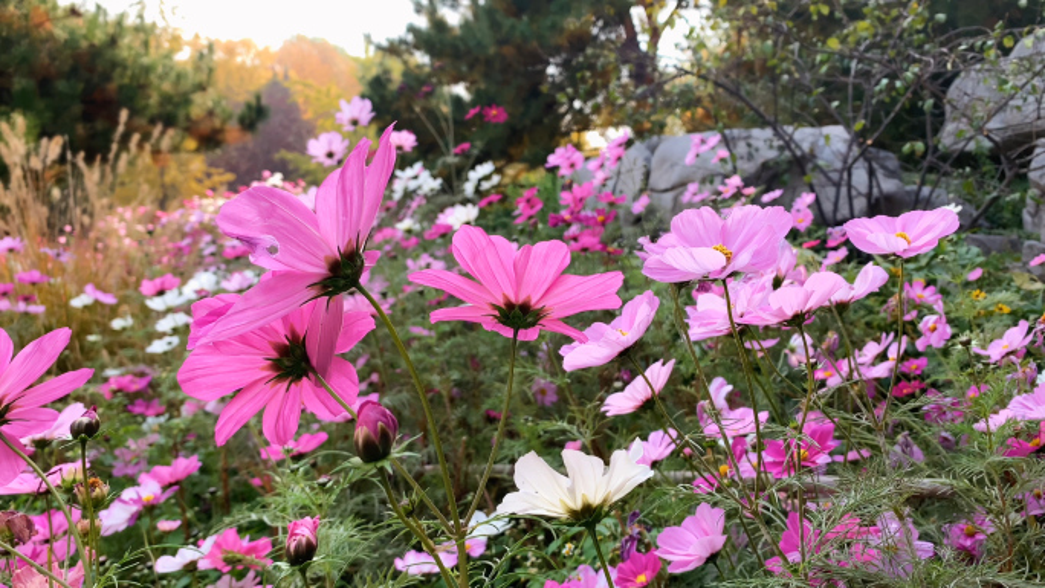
greater longest dimension the magenta cosmos flower @ (306, 239) vs the white cosmos flower @ (573, 486):
the magenta cosmos flower
physical length of the cosmos flower bud @ (375, 431):
21 mm
breadth of the green stem @ (423, 403):
2 mm
the cosmos flower bud @ (375, 431) span across:
15 mm
the green stem @ (423, 403) depth:
297 mm
